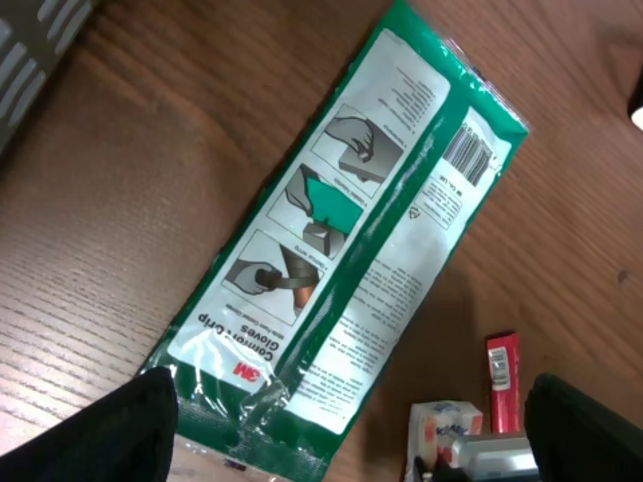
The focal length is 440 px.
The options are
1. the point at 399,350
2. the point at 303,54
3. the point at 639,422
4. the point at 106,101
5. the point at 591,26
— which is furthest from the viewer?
the point at 639,422

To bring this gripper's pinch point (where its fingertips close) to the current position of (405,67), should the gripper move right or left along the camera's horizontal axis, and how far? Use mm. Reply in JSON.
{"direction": "right", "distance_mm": 48}

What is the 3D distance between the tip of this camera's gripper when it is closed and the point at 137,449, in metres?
0.043

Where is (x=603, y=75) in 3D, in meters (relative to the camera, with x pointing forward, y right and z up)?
(0.352, 0.241, 0.142)

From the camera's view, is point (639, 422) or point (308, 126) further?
point (639, 422)

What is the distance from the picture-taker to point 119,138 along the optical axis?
24.6 cm

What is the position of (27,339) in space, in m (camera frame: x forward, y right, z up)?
(0.241, -0.155, -0.052)

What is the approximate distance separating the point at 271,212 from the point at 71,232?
4.20 inches

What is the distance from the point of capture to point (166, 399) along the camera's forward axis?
0.095m

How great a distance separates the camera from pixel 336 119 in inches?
10.55

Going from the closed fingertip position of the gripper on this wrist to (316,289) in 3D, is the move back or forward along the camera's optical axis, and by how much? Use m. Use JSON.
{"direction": "forward", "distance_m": 0.178}

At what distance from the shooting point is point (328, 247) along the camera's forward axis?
27.4 cm

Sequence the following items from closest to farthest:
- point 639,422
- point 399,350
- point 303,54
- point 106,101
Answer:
point 106,101 < point 303,54 < point 399,350 < point 639,422

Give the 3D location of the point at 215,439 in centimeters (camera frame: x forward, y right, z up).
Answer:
(26.6, -6.4, -12.0)

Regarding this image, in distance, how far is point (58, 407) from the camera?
9.76 inches

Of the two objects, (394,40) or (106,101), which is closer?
(106,101)

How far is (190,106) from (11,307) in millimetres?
143

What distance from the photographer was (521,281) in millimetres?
340

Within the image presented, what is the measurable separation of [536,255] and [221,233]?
0.814 ft

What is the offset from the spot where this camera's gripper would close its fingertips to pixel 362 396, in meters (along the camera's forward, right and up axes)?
(0.199, 0.022, -0.072)

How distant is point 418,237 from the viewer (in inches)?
11.60

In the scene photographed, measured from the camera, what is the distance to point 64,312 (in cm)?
24.5

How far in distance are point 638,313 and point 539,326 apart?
12.4cm

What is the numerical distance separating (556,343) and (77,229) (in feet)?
1.195

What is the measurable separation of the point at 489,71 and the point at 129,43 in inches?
9.53

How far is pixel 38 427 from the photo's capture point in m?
0.246

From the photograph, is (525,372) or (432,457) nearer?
(432,457)
